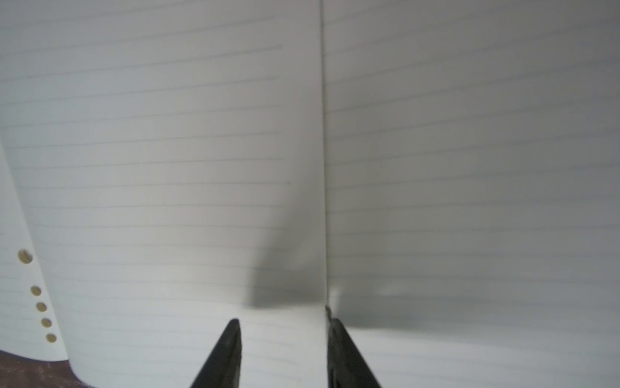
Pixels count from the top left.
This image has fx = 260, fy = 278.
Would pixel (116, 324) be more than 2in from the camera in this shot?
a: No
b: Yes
b
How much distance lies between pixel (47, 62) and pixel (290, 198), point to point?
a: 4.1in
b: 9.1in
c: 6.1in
a
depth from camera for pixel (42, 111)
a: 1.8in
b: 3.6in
b
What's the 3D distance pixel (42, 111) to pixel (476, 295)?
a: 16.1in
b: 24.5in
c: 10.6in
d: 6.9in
d
